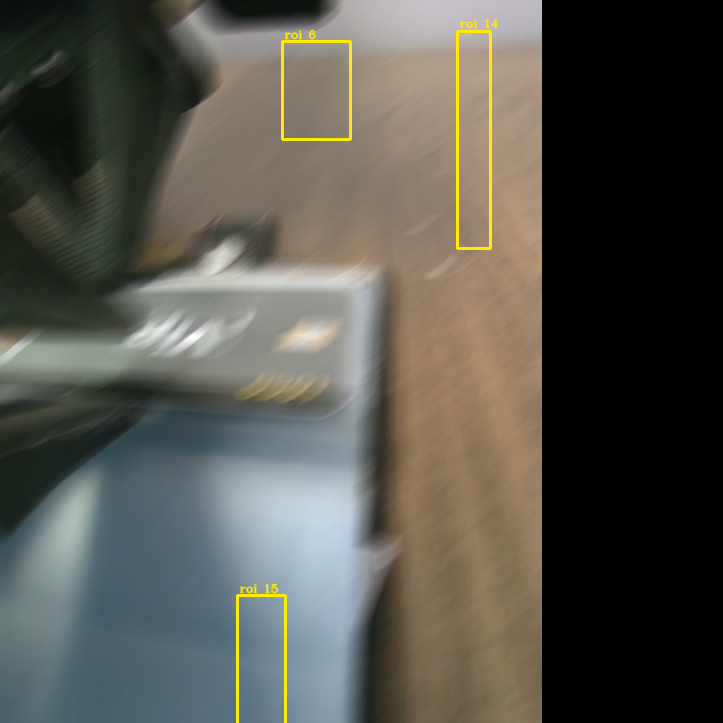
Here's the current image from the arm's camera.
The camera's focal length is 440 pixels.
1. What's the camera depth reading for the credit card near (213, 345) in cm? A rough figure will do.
Approx. 11cm.
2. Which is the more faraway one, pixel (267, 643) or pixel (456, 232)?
Pixel (456, 232).
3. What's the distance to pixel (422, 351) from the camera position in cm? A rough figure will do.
Approx. 12cm.
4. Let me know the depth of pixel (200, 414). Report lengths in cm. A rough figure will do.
Approx. 9cm.
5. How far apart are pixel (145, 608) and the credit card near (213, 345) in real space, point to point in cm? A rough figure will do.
Approx. 6cm.
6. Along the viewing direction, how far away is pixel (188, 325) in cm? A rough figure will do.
Approx. 12cm.
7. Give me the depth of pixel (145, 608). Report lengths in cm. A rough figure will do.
Approx. 7cm.
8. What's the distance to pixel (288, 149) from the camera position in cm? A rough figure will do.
Approx. 26cm.
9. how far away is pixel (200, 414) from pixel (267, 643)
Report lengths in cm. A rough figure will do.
Approx. 4cm.
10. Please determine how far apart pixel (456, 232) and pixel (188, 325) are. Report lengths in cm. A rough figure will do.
Approx. 12cm.
